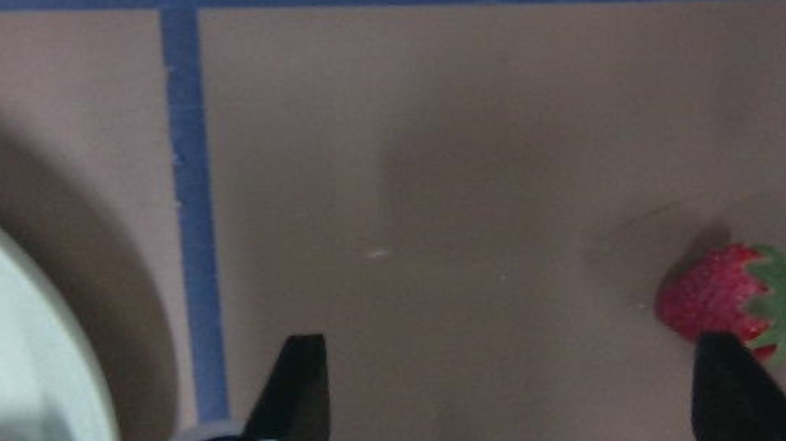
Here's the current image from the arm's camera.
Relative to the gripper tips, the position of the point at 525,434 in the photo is lower.
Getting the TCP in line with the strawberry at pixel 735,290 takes 5.8 cm to the right and 0.6 cm up.
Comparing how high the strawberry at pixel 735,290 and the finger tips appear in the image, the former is higher.
